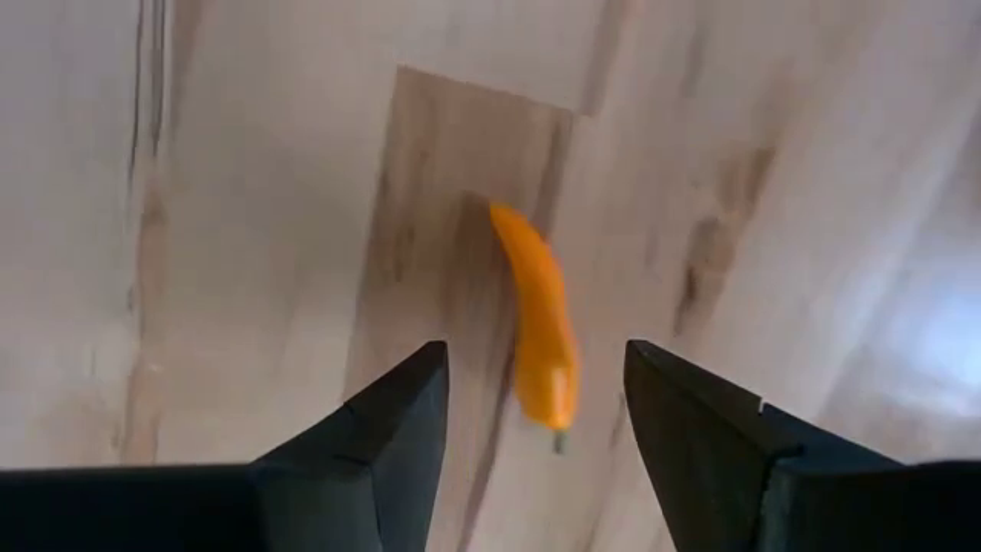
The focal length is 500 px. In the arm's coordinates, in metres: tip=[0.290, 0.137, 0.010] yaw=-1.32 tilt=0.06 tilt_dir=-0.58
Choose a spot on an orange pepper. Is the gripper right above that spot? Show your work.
Orange pepper: at (535, 316)
Where the gripper would land: (541, 333)
Gap right in the image: about -0.002 m
Gap up in the image: about 0.004 m
Image right, in the arm's axes = (cos(yaw), sin(yaw)) = (cos(-1.32), sin(-1.32)) = (0.248, -0.969)
Image up, in the arm's axes = (-sin(yaw), cos(yaw)) = (0.969, 0.248)
Move = gap right * image right + gap up * image up = -0.002 * (0.248, -0.969) + 0.004 * (0.969, 0.248) = (0.003, 0.003) m
New position = tip + move = (0.290, 0.137) + (0.003, 0.003) = (0.293, 0.140) m
Distance to move = sqrt(0.003^2 + 0.003^2) = 0.004 m
Lined up (within 0.02 m)? 0.004 < 0.02, so yes
